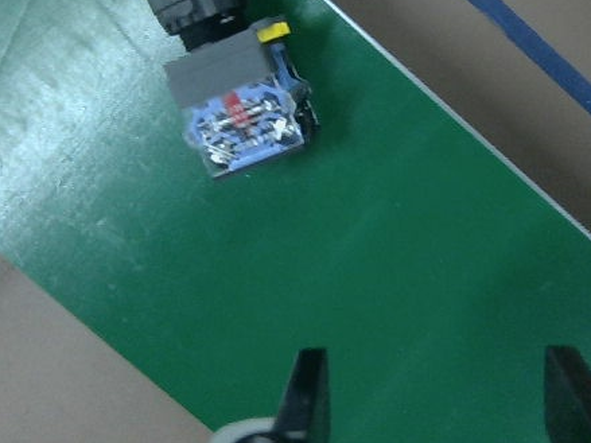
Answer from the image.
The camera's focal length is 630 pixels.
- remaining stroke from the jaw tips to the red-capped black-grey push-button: 4.5 cm
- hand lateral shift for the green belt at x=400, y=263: 0.8 cm to the left
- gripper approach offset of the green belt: 6.6 cm
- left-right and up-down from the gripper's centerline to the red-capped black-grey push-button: 6.3 cm to the left; 8.0 cm up
